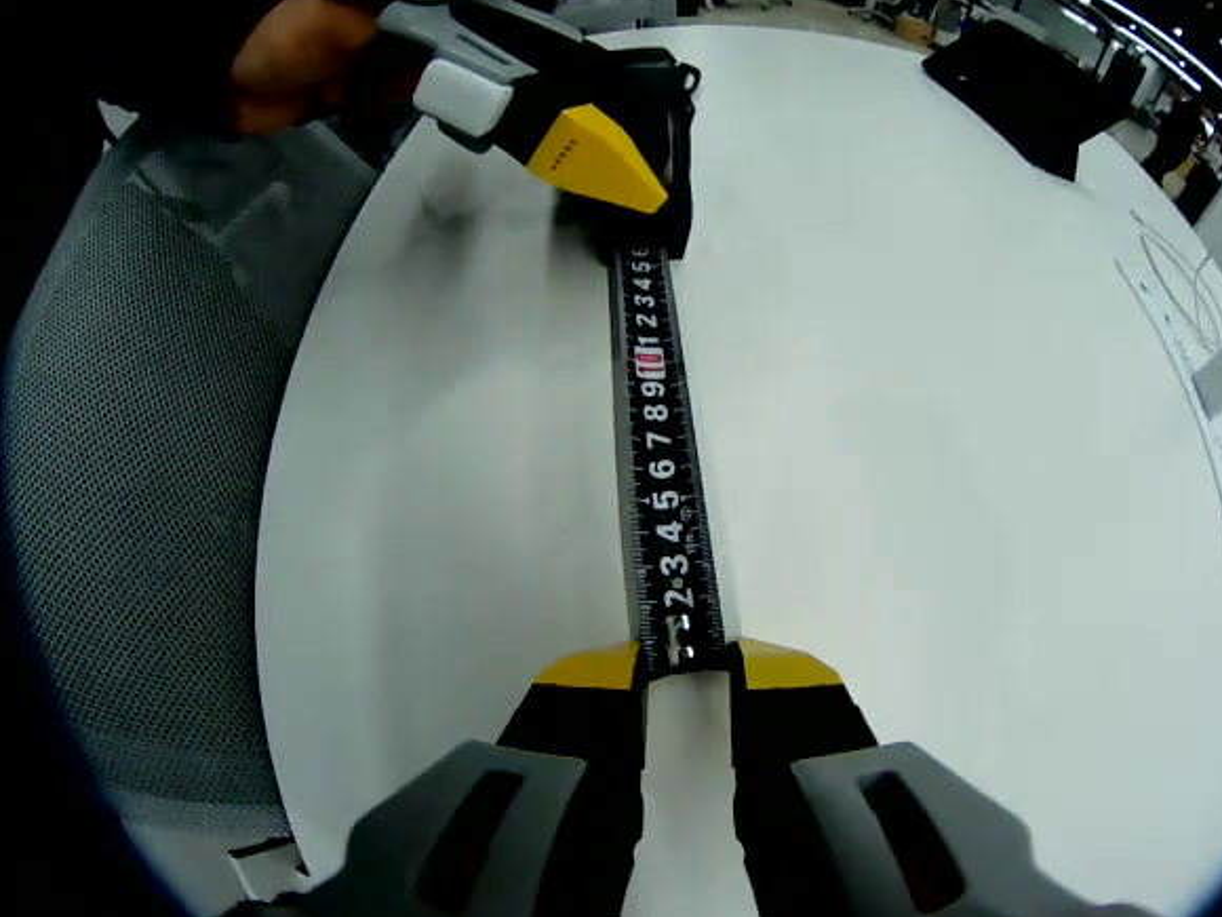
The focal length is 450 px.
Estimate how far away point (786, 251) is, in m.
0.192
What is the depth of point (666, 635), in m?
0.114
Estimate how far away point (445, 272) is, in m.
0.195
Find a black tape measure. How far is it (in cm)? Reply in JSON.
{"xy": [668, 553], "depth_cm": 12.5}
